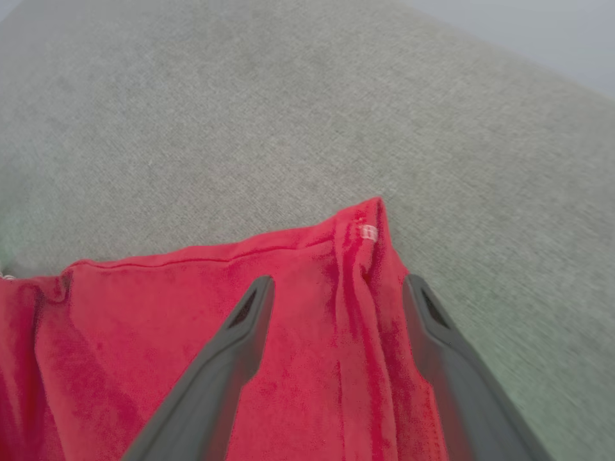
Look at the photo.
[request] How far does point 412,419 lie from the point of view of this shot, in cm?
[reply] Somewhere near 12.5 cm.
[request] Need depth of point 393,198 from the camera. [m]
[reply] The depth is 0.165 m.
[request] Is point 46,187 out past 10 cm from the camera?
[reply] yes
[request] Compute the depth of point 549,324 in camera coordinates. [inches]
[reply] I'd say 5.1 in.
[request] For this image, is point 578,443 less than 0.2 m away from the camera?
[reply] yes
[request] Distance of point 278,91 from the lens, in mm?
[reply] About 208 mm.
